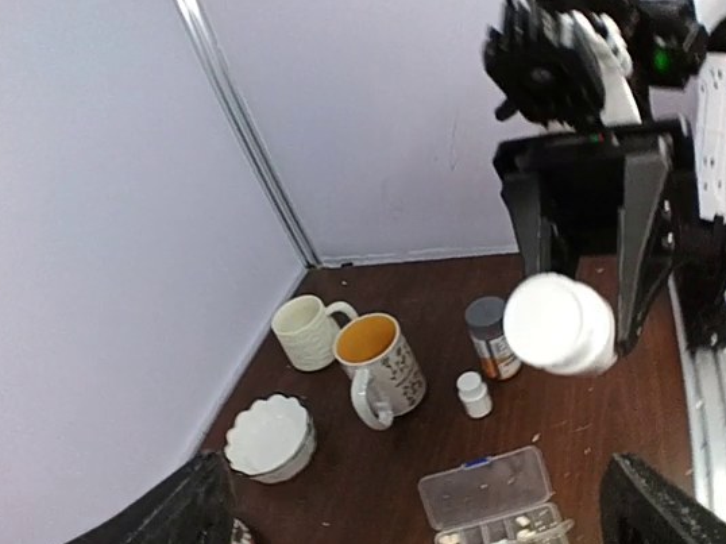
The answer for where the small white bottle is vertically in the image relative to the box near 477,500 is up.
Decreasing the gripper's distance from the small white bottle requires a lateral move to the right.
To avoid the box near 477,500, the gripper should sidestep left.
